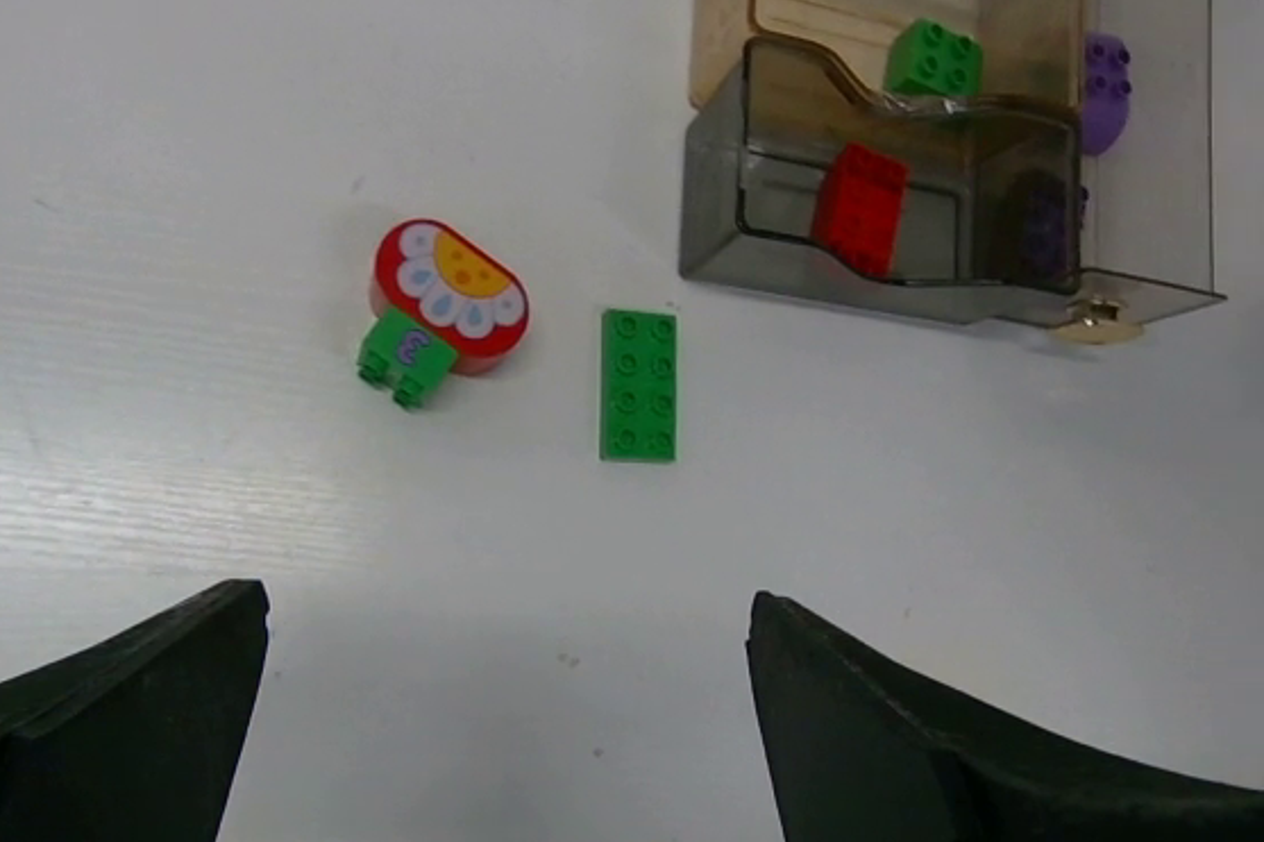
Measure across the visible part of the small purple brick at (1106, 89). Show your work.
Physical span ≈ 5.6 cm
Endpoints: (1103, 151), (1110, 36)
Span in the image = √((1110 − 1103)² + (151 − 36)²) = 115 px
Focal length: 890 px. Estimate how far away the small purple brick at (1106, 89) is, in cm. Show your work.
Depth = focal length × physical span ÷ span in the image = 890 × 5.6 ÷ 115 = 43.3 cm
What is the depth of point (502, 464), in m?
0.37
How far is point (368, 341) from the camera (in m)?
0.33
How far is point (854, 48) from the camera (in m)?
0.43
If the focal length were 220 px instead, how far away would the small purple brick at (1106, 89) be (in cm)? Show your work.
Depth = focal length × physical span ÷ span in the image = 220 × 5.6 ÷ 115 = 10.7 cm
